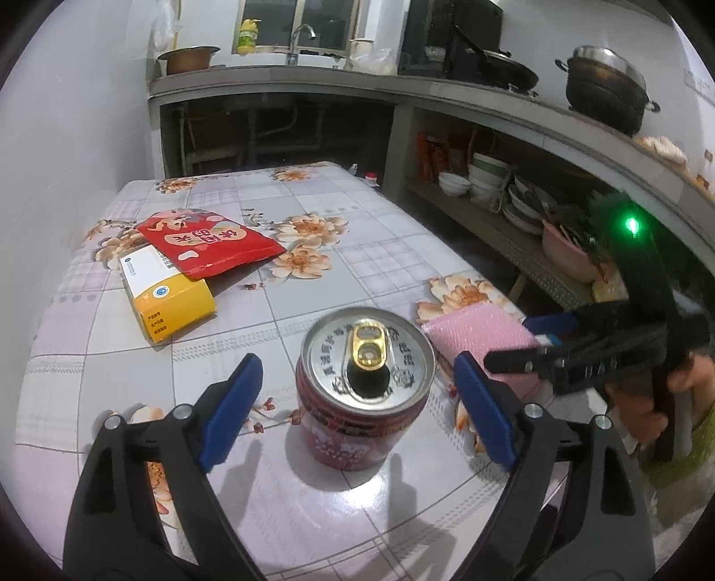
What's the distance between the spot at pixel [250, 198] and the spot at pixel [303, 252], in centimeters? 20.4 centimeters
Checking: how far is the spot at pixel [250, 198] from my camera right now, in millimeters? 443 millimeters
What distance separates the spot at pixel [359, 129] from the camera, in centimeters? 139.2 centimeters
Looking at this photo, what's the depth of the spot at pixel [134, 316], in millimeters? 203 millimeters
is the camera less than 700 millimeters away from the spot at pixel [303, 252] yep
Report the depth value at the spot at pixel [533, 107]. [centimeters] 44.8 centimeters
